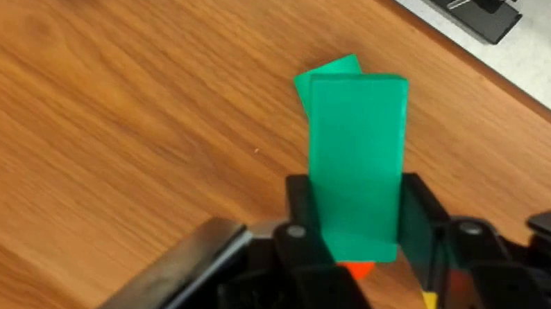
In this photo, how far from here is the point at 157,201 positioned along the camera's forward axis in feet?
1.046

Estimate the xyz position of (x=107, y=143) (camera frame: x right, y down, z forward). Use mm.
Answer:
(-103, -7, 314)

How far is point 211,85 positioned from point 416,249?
0.183m

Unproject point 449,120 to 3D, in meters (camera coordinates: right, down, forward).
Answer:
(0.098, -0.019, 0.288)

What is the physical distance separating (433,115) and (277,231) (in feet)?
0.618

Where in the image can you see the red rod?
(357, 270)

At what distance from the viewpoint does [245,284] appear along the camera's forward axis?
0.391 ft

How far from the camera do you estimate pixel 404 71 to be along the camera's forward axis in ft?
0.938

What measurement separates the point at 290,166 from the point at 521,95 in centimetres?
13.6

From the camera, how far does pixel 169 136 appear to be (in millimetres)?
309

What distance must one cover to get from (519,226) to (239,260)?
23.0 cm

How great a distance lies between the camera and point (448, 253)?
0.124 meters

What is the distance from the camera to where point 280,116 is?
29.8cm

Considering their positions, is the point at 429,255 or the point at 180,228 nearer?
the point at 429,255

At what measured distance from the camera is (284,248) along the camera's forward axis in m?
0.118

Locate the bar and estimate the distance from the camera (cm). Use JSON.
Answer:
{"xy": [357, 138], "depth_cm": 16.1}

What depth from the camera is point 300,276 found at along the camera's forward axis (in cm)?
10.2

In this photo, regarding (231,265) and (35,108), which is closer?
(231,265)

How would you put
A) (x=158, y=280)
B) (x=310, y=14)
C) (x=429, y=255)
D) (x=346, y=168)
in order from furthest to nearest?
(x=310, y=14) → (x=346, y=168) → (x=429, y=255) → (x=158, y=280)
